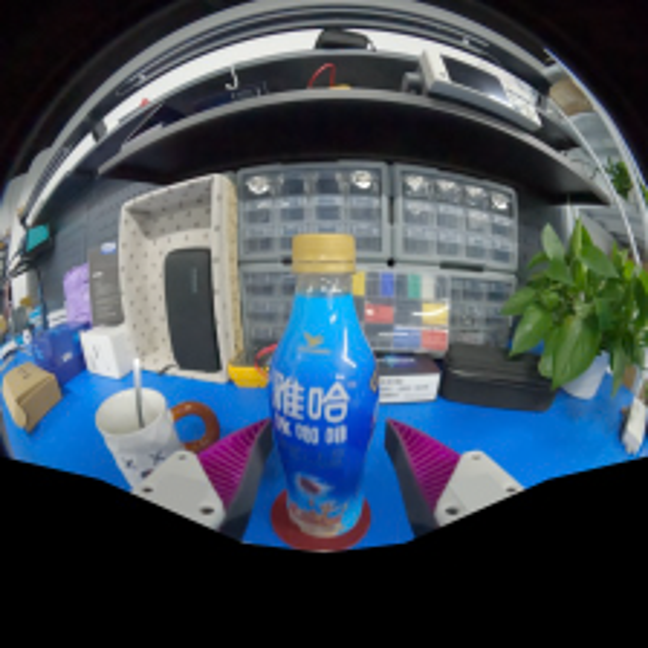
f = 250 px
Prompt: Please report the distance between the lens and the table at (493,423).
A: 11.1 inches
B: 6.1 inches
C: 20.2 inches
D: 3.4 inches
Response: A: 11.1 inches

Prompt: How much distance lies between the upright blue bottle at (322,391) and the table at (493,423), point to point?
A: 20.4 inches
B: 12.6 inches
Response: B: 12.6 inches

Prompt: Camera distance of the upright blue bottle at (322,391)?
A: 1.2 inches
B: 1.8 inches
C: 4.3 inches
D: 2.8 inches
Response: C: 4.3 inches

